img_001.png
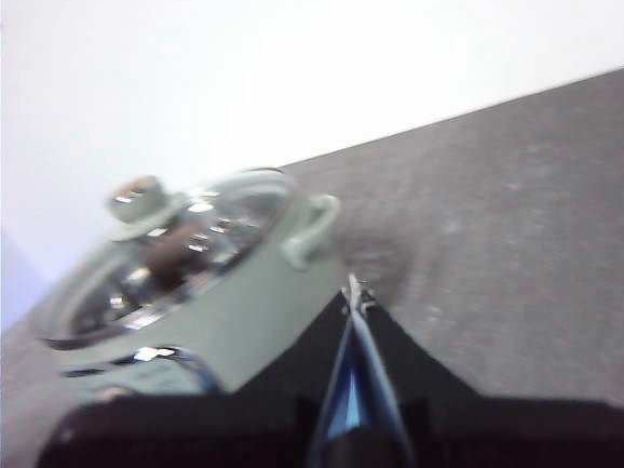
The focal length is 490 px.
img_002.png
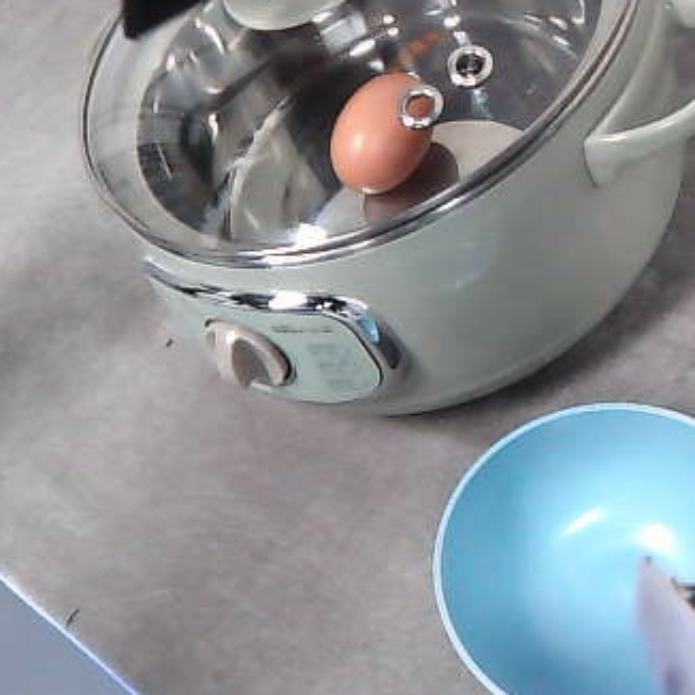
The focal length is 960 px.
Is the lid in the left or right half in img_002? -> Left
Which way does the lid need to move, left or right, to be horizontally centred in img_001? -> Right
